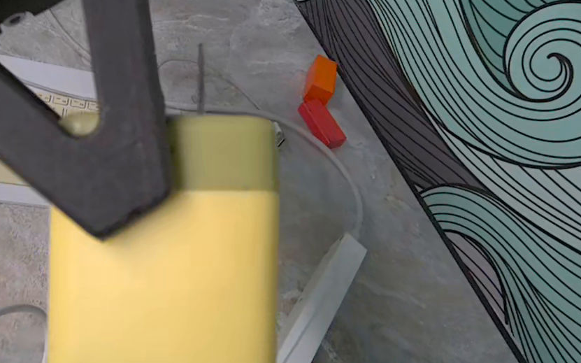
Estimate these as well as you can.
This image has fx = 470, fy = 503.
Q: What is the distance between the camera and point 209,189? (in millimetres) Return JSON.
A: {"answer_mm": 82}
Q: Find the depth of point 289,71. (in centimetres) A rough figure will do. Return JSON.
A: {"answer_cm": 63}
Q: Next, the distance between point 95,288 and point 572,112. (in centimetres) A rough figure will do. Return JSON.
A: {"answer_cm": 52}
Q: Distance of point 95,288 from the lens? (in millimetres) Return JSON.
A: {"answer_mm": 77}
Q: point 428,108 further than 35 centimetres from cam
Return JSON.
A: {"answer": true}
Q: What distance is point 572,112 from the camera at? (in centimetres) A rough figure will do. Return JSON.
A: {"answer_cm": 50}
